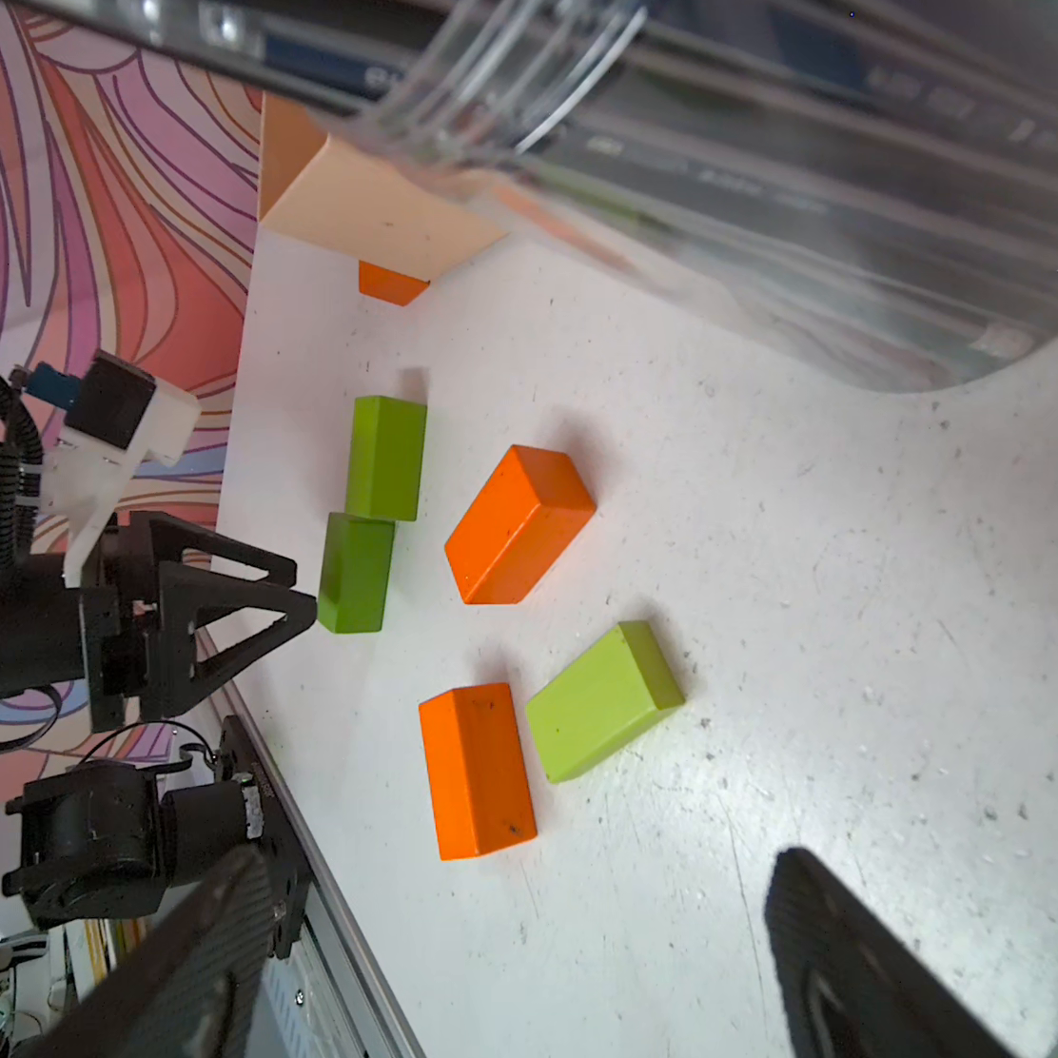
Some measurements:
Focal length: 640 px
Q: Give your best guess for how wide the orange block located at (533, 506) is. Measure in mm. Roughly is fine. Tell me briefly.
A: Looks like 39 mm.
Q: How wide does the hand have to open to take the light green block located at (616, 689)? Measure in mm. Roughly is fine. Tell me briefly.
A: About 32 mm, judging by the image.
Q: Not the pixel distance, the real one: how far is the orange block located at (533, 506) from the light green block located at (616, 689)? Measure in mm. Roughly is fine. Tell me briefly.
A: ~66 mm
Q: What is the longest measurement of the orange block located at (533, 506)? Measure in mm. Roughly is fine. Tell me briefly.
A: 67 mm.
